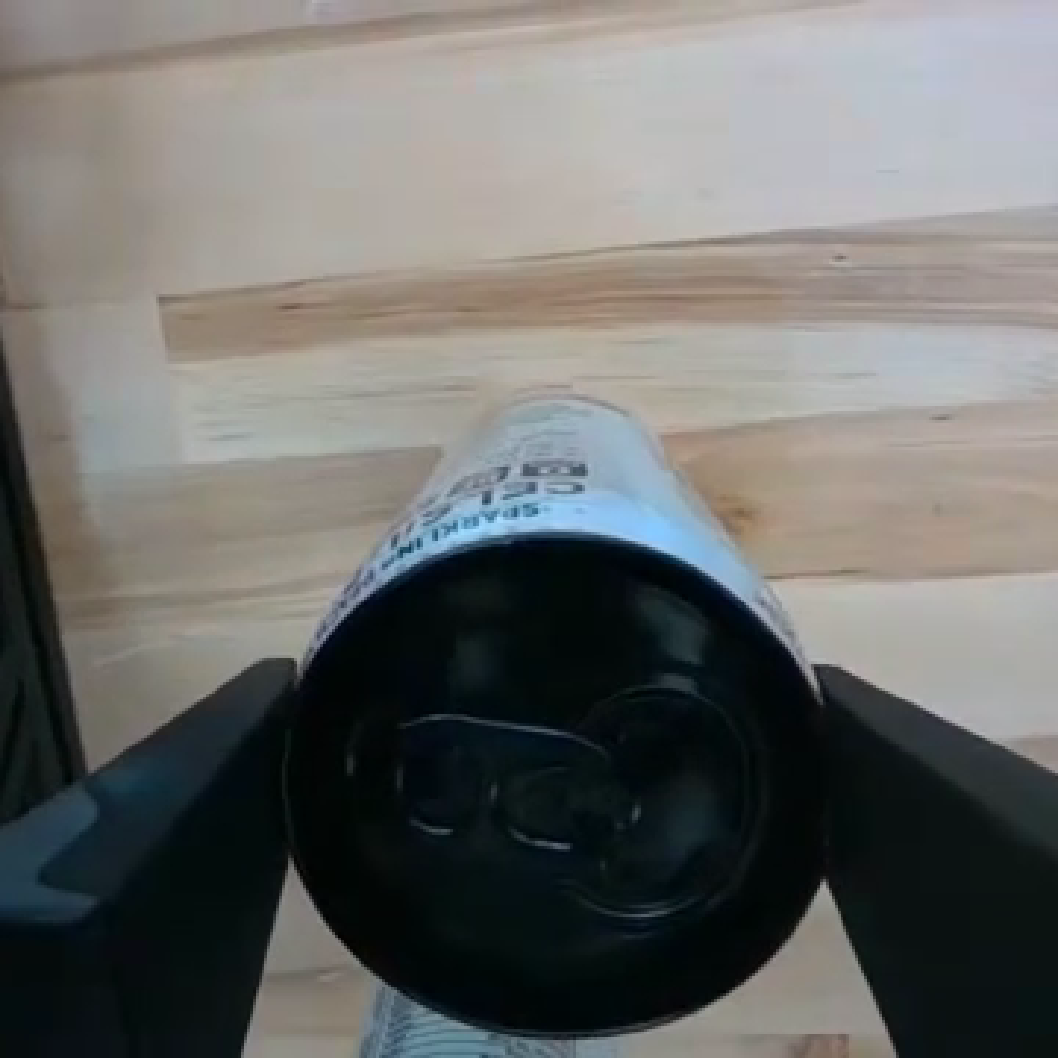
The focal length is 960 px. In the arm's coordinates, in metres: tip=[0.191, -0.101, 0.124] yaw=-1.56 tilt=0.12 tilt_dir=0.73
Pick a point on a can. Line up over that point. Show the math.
Can: pixel (553, 780)
Going straight down, the gripper lands at: (548, 703)
Error right in the image ≈ 0.001 m
Error up in the image ≈ -0.001 m
Image right, in the arm's axes = (cos(yaw), sin(yaw)) = (cos(-1.56), sin(-1.56)) = (0.011, -1.000)
Image up, in the arm's axes = (-sin(yaw), cos(yaw)) = (1.000, 0.011)
Move = error right × image right + error up × image up = 0.001 × (0.011, -1.000) + (-0.001) × (1.000, 0.011) = (-0.001, -0.001) m
Goal = tip + move = (0.191, -0.101) + (-0.001, -0.001) = (0.190, -0.102) m
Length of the move = √((-0.001)² + (-0.001)²) = 0.001 m
Lined up before moving (within 0.02 m)? 0.001 < 0.02, so yes
